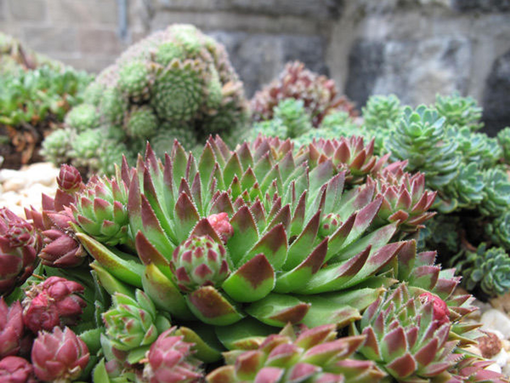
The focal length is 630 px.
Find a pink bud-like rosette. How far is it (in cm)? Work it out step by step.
Location: (53, 304)
Edge pixels: (23, 319), (83, 289)
Span in the image = √((83 - 23)² + (319 - 289)²) = 67 px
True span ≈ 2.3 cm
Distance = focal length · true span / span in the image = 630 · 2.3 / 67 = 21.6 cm
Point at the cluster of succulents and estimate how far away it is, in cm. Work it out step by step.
Location: (154, 102)
Edge pixels: (45, 151), (232, 67)
Span in the image = √((232 - 45)² + (151 - 67)²) = 205 px
True span ≈ 12.9 cm
Distance = focal length · true span / span in the image = 630 · 12.9 / 205 = 39.6 cm
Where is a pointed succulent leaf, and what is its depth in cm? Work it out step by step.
Location: (114, 260)
Edge pixels: (76, 234), (141, 280)
Span in the image = √((141 - 76)² + (280 - 234)²) = 80 px
True span ≈ 2.7 cm
Distance = focal length · true span / span in the image = 630 · 2.7 / 80 = 21.3 cm
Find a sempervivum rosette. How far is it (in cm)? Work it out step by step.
Location: (250, 239)
Edge pixels: (76, 234), (415, 254)
Span in the image = √((415 - 76)² + (254 - 234)²) = 340 px
True span ≈ 11.9 cm
Distance = focal length · true span / span in the image = 630 · 11.9 / 340 = 22.1 cm
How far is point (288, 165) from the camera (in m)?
0.272
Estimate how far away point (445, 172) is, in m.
0.316
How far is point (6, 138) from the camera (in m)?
0.426
